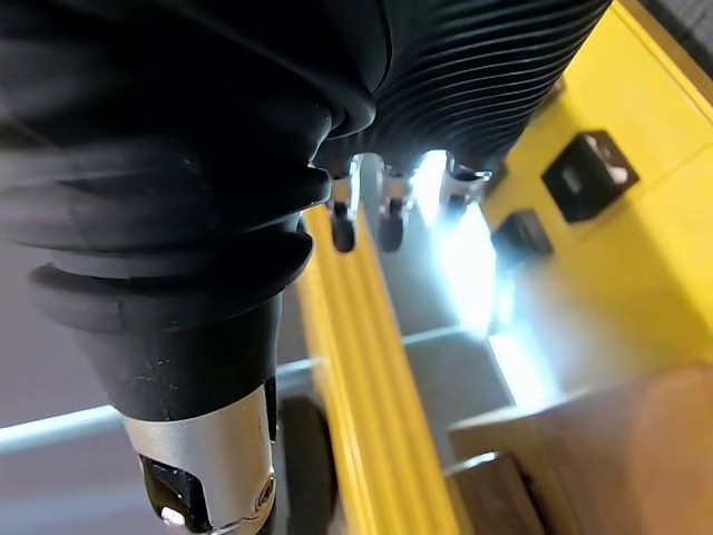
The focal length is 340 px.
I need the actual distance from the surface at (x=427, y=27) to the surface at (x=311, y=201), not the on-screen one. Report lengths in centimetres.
3.9 centimetres.
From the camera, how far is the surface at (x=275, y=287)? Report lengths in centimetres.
6.9 centimetres.
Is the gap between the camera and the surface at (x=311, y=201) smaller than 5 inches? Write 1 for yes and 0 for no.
1
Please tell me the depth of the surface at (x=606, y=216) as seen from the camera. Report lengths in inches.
20.9 inches.
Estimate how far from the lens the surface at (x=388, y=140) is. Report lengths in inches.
4.1 inches.
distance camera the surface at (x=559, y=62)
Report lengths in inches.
3.0 inches.
